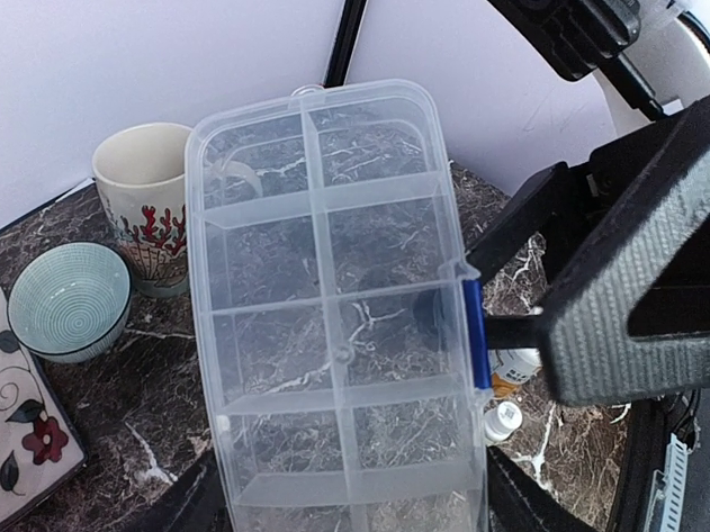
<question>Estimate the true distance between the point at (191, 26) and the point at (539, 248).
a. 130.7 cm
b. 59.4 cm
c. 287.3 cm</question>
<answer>b. 59.4 cm</answer>
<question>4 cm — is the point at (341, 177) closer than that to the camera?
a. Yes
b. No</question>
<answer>b. No</answer>
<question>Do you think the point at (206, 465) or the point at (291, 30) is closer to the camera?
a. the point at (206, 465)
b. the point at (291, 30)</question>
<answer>a. the point at (206, 465)</answer>
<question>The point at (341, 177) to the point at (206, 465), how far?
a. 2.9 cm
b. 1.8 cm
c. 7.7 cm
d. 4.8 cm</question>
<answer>c. 7.7 cm</answer>
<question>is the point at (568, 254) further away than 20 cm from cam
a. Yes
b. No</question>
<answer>b. No</answer>
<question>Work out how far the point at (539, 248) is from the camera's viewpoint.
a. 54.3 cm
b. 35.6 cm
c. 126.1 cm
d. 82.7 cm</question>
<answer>a. 54.3 cm</answer>
